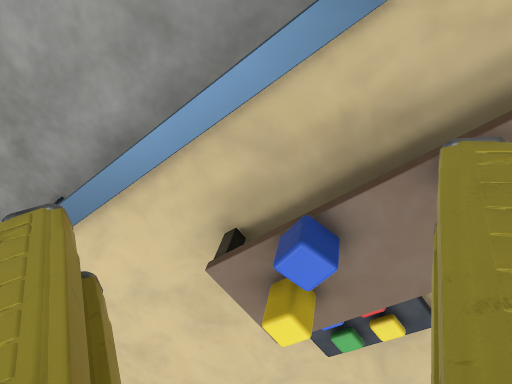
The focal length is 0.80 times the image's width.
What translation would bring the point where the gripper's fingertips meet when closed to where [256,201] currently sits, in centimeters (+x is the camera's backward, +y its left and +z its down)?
(-55.1, -0.1, 0.5)

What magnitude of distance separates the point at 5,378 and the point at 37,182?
2176 mm

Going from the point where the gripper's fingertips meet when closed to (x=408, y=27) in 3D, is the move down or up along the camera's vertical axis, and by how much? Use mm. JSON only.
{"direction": "up", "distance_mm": 214}

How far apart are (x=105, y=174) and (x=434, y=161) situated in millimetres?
524

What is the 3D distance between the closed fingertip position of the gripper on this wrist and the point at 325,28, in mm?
434

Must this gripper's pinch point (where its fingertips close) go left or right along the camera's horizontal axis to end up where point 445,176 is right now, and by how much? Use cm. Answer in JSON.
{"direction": "right", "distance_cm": 5.2}

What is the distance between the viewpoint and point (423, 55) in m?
0.521

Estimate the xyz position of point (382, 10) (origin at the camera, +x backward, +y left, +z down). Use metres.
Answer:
(-0.503, -0.154, -0.222)

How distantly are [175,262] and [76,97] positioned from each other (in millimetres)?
1173

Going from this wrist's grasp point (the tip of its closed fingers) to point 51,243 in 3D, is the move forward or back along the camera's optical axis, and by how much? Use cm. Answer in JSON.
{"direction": "back", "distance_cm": 3.0}

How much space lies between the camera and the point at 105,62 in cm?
158.2

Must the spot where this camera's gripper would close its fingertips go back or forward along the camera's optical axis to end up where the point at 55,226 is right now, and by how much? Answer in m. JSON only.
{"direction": "back", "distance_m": 0.022}

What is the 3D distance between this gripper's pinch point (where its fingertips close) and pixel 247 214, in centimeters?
57.1

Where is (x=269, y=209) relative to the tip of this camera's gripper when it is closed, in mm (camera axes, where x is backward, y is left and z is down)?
(-555, -23, 18)

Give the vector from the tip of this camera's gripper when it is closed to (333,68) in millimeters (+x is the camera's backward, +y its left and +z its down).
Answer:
(-406, -104, -177)

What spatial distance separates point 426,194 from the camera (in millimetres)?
518

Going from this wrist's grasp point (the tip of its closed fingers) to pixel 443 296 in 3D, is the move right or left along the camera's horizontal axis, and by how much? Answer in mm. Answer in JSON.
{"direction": "right", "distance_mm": 35}

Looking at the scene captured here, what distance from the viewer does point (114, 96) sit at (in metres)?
1.654

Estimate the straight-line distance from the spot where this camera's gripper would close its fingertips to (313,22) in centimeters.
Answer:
43.4

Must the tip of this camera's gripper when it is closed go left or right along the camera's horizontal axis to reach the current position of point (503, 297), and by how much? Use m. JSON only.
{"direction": "right", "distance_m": 0.044}
